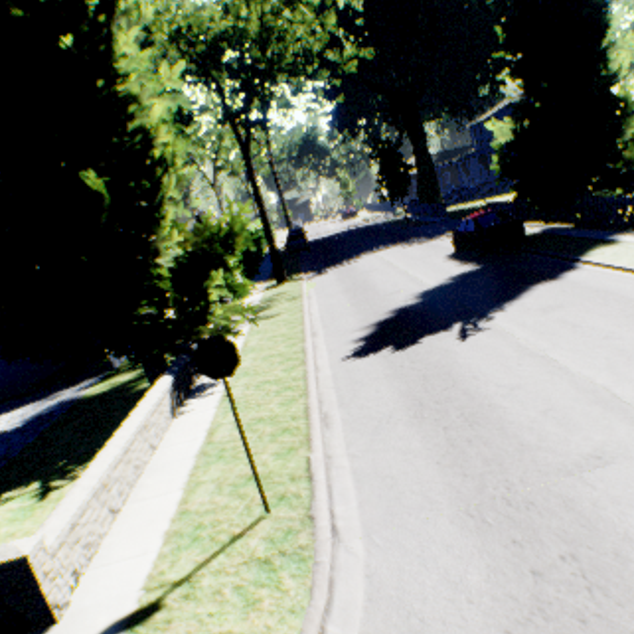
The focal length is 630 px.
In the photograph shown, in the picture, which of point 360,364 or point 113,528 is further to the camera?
point 360,364

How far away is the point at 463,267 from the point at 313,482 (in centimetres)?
1755

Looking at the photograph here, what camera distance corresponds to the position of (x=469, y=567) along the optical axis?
5705 millimetres

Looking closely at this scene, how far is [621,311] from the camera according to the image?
12.9 metres

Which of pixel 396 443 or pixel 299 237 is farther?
pixel 299 237

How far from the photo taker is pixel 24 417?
1792 cm

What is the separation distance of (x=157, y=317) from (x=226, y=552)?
9.06 metres

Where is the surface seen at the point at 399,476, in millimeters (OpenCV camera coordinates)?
(1114, 2140, 8104)

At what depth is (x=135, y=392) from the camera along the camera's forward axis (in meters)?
17.5

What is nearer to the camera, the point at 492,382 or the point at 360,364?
the point at 492,382

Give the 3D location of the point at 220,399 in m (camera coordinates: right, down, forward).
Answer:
(-2.02, 1.88, 14.01)

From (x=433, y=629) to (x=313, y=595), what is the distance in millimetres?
1332

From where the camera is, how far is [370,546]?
6654 mm

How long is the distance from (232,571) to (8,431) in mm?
12062

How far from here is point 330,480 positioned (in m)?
8.61

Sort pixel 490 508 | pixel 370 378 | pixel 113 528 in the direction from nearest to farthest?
pixel 490 508 < pixel 113 528 < pixel 370 378

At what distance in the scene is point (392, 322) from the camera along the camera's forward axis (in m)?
17.8

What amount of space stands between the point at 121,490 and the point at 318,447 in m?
2.95

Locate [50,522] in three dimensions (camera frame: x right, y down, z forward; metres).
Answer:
(-3.05, 2.43, 7.60)

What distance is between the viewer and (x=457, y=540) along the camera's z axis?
6.26 meters

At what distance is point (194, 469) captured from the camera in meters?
10.2

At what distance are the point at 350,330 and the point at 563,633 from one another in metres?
13.9

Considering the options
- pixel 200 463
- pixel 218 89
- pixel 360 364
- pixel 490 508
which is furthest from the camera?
pixel 218 89
